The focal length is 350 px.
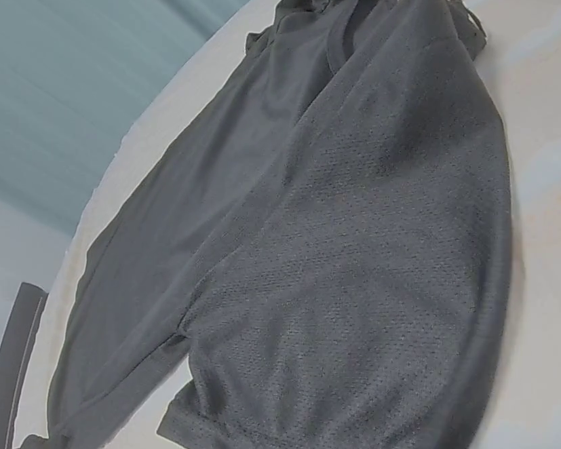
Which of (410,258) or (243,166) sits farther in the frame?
(243,166)

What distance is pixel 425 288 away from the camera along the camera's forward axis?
12.1 cm

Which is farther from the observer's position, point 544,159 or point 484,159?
point 484,159

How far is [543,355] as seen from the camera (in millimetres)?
66

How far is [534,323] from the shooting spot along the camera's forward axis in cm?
7.2

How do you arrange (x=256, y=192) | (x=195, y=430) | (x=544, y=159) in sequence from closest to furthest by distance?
(x=544, y=159) < (x=195, y=430) < (x=256, y=192)

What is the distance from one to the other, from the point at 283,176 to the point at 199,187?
134 mm

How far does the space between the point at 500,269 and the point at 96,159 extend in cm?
250.3

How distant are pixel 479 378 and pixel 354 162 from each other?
0.369 ft

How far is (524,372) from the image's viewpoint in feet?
0.224

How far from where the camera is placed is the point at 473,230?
11.9 cm

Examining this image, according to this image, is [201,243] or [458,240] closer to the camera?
[458,240]

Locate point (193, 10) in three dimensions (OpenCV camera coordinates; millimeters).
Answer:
(-440, -970, 1583)

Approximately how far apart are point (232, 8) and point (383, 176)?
172.2 cm

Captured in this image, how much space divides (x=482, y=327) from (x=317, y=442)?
8.4 centimetres

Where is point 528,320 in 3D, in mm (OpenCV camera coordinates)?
(64, 23, 73)

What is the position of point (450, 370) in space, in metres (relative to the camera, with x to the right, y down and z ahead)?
(0.055, 0.048, 0.101)

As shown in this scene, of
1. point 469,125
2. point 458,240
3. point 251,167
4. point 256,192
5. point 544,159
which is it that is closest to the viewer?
point 544,159

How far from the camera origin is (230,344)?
0.189 m

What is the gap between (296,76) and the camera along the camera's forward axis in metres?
0.302

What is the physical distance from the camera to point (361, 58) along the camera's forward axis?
191 millimetres

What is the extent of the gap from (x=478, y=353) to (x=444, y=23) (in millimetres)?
155

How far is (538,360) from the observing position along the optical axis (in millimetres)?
66
